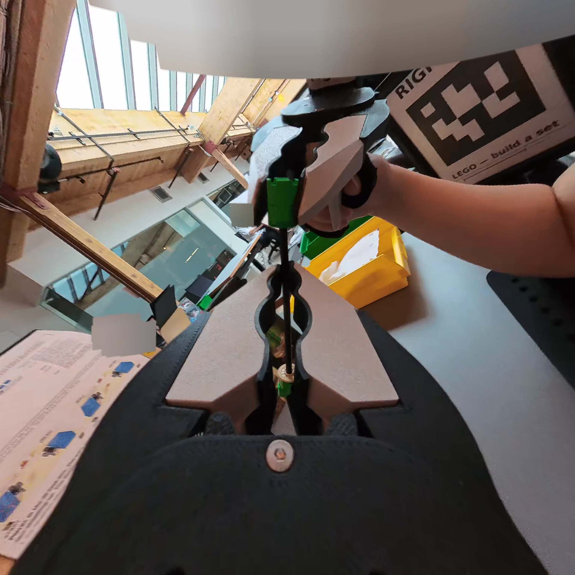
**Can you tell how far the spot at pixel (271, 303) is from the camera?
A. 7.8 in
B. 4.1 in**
B

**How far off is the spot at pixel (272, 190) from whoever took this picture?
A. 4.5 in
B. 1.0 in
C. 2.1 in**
A

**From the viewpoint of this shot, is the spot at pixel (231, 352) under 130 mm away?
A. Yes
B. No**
A

